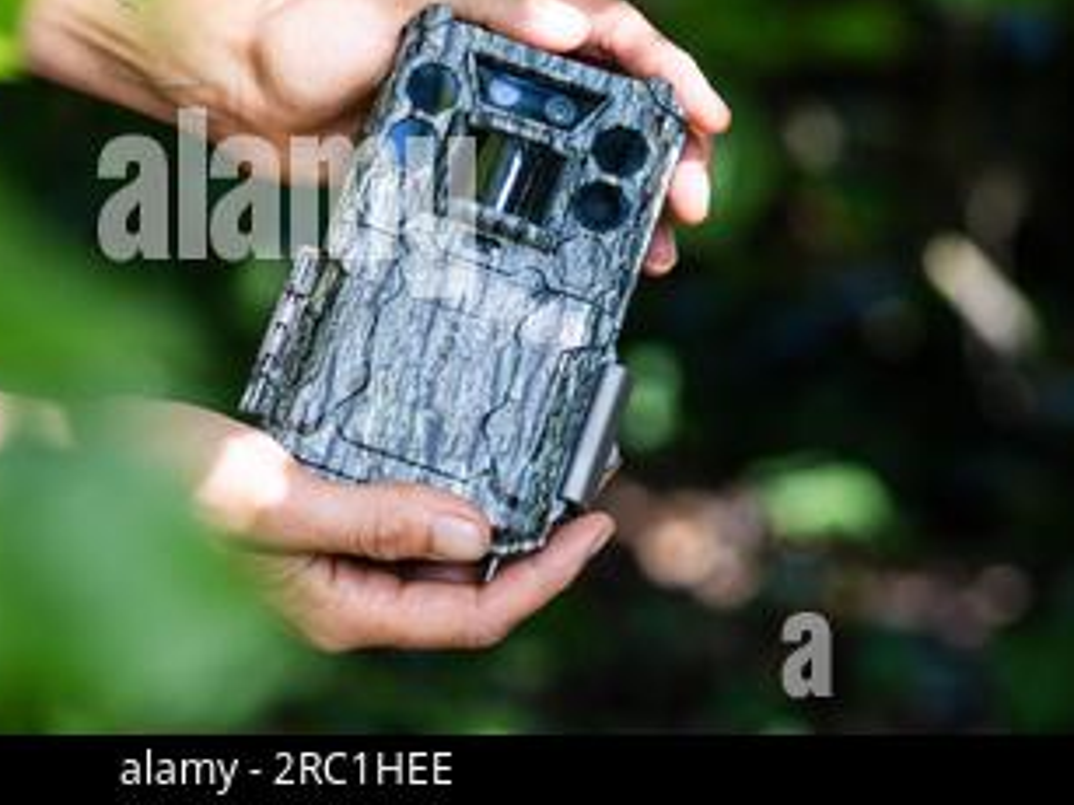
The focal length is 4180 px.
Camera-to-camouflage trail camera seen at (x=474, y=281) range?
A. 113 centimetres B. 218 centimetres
A
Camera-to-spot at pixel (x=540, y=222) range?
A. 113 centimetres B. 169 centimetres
A
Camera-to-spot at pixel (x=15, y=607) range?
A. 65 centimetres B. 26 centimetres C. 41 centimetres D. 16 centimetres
A
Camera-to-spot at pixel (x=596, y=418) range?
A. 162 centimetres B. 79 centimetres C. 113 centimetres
C
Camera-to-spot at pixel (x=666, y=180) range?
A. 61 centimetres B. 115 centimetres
B
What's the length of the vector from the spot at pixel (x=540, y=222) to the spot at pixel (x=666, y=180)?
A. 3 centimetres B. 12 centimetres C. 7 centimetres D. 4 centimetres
D
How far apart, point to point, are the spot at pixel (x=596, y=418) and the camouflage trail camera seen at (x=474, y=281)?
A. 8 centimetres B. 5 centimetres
B
